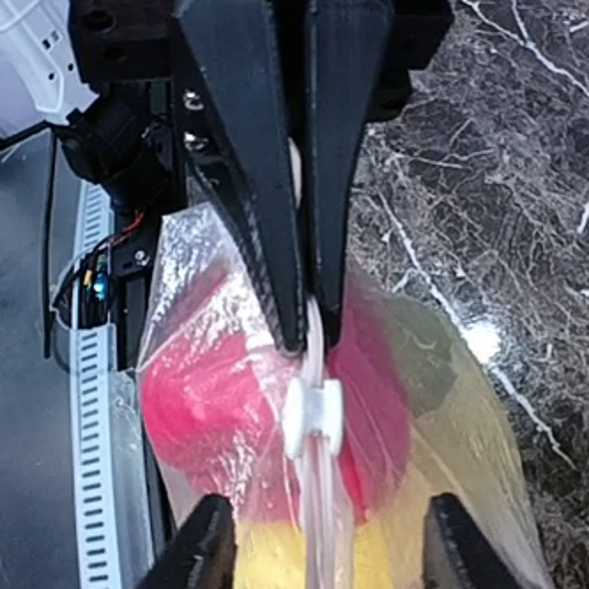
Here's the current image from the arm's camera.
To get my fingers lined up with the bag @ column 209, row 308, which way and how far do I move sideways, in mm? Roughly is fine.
Left: 31 millimetres.
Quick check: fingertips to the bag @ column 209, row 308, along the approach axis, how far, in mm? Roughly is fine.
Approximately 67 millimetres.
